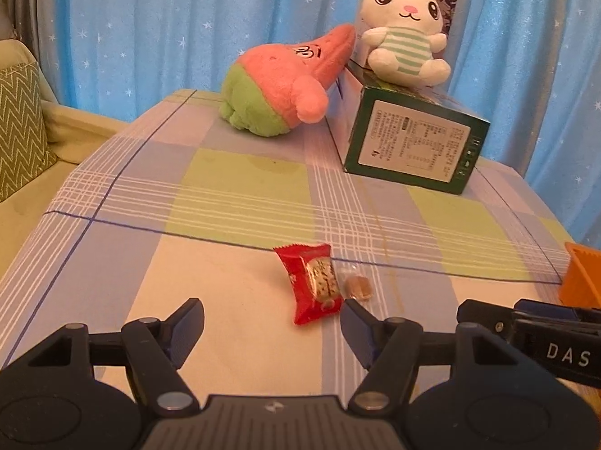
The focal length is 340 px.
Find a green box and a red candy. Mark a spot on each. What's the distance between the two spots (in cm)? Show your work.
Green box: pixel (391, 132), depth ≈ 41.7 cm
Red candy: pixel (308, 266), depth ≈ 25.4 cm
Gap across the image ≈ 20.0 cm
Depth gap = 41.7 − 25.4 = 16.3 cm
Total distance = √(gap across the image² + depth gap²) = √(20.0² + 16.3²) = 25.8 cm
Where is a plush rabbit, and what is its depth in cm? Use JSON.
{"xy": [403, 16], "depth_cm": 36.5}
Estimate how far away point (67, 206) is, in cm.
30.8
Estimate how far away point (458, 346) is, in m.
0.08
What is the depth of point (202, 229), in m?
0.32
